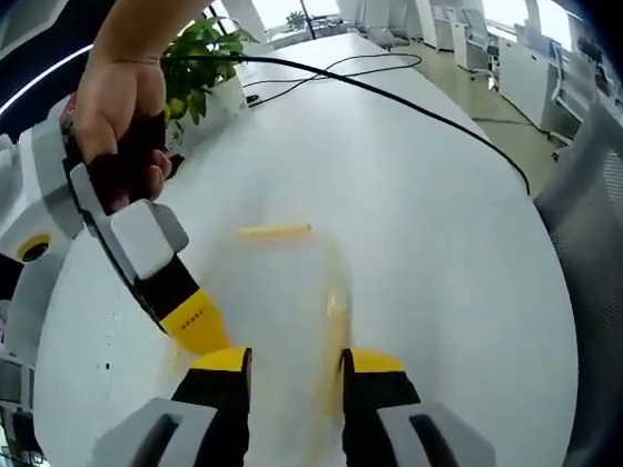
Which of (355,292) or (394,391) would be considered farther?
(355,292)

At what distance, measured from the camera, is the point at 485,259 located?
17.5 cm

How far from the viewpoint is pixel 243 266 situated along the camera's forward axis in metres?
0.247

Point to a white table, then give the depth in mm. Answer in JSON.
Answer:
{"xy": [424, 232], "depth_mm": 211}

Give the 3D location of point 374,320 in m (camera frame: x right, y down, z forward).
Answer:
(0.052, 0.071, 0.178)

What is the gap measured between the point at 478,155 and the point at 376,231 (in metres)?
0.198

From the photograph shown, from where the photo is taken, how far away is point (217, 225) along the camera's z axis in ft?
0.983

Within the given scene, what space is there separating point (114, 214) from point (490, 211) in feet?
1.001

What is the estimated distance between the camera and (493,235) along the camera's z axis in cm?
18.5

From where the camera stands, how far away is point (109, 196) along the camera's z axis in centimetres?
7.7

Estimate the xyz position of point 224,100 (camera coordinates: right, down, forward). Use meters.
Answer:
(-0.198, -0.312, 0.458)

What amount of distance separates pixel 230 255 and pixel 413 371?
22.3 centimetres

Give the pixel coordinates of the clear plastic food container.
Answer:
[279,333]

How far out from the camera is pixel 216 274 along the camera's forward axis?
0.251m

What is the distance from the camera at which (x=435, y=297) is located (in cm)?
17.3

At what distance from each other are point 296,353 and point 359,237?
12.3cm

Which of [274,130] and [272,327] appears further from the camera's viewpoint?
[274,130]

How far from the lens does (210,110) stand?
18.26 inches

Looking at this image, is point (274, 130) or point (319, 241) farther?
point (274, 130)
